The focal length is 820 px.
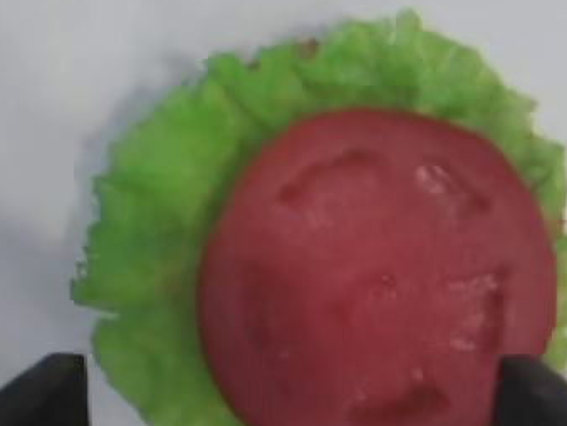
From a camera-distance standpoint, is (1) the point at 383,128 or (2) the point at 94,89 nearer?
(1) the point at 383,128

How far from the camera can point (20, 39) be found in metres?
0.212

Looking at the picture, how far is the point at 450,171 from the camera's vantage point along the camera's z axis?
0.574 ft

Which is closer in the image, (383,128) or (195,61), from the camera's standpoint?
(383,128)

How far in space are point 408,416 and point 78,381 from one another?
9.2 centimetres

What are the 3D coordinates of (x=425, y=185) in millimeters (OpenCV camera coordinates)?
(30, -6, 175)

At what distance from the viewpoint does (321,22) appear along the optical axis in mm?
204

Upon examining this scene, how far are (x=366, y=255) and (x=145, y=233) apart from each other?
0.055m

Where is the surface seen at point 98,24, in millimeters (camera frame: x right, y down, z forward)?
(-47, -47, 210)

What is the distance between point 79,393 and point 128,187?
0.281 feet

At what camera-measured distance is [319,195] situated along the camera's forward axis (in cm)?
17.7

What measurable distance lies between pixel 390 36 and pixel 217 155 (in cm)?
4.7

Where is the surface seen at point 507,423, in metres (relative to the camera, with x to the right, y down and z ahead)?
(0.030, 0.029, 0.110)

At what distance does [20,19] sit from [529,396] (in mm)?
163

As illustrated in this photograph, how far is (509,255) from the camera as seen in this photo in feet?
0.578

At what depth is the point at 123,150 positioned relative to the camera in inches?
7.51

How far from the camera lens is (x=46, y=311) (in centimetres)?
22.2

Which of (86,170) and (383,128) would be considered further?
(86,170)

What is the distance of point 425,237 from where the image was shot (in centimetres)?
17.6

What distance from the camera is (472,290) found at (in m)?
0.177

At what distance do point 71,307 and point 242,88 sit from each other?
0.081 metres
